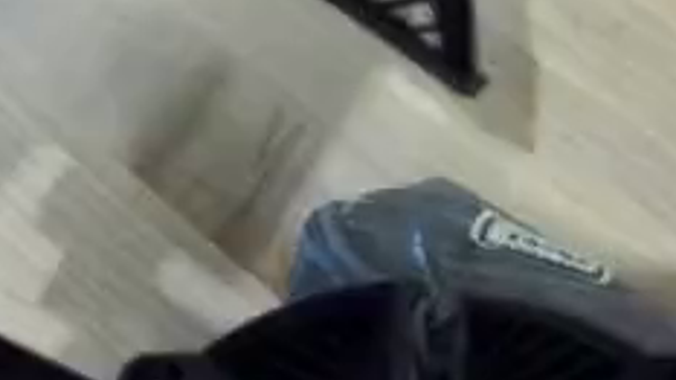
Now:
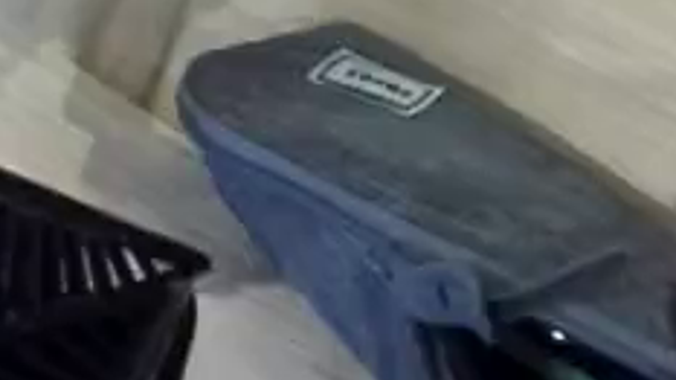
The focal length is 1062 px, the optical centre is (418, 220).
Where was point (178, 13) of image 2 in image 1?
[285, 143]
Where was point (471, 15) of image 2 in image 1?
[649, 222]
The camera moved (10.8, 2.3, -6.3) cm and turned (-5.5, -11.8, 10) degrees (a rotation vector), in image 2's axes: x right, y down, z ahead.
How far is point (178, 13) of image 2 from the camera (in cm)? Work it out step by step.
In image 1: (285, 143)
Lens distortion: small
Without the rotation = (285, 143) rotated by (5.5, 11.8, -10) degrees = (483, 46)
Parallax in x = 483 − 178 = 305 px
Pixels from centre = 483 − 418 = 65 px
Depth = (focal length × move right − pixels from centre × move ahead) ÷ parallax = (1062 × 10.8 − 65 × (-6.3)) ÷ 305 = (11469.6 − (-409.5)) ÷ 305 = 11879.1 ÷ 305 = 38.9 cm
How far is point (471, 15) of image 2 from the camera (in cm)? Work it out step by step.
In image 1: (649, 222)
Lens distortion: small
Without the rotation = (649, 222) rotated by (5.5, 11.8, -10) degrees = (881, 53)
Parallax in x = 881 − 471 = 410 px
Pixels from centre = 881 − 418 = 463 px
Depth = (focal length × move right − pixels from centre × move ahead) ÷ parallax = (1062 × 10.8 − 463 × (-6.3)) ÷ 410 = (11469.6 − (-2916.9)) ÷ 410 = 14386.5 ÷ 410 = 35.1 cm
